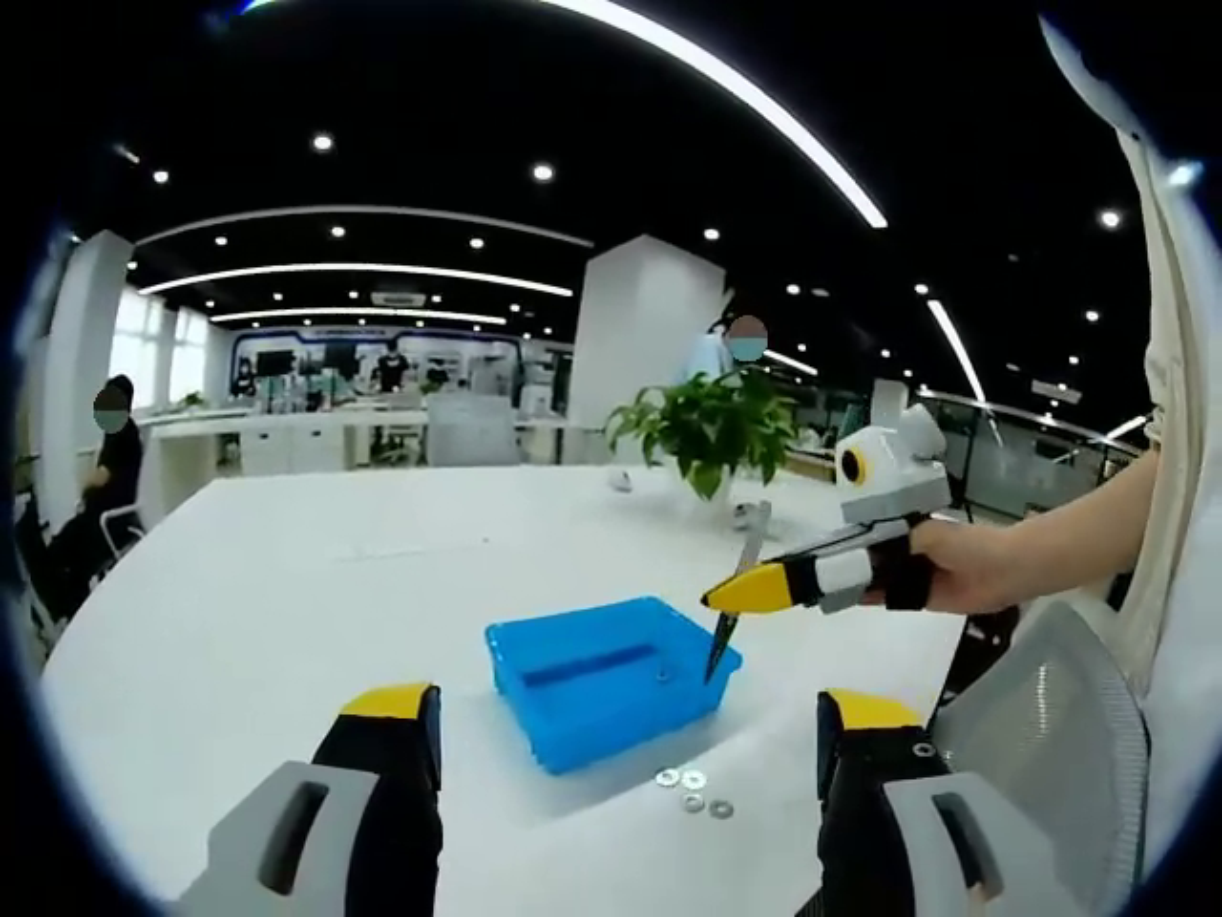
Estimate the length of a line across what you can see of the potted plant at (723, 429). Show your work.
Actual size ≈ 32.7 cm
Edge pixels: (642, 454), (789, 410)
Size in pixels = √((789 - 642)² + (454 - 410)²) = 153 px
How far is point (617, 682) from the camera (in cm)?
31.8
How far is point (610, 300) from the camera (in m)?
3.219
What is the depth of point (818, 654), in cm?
38.6
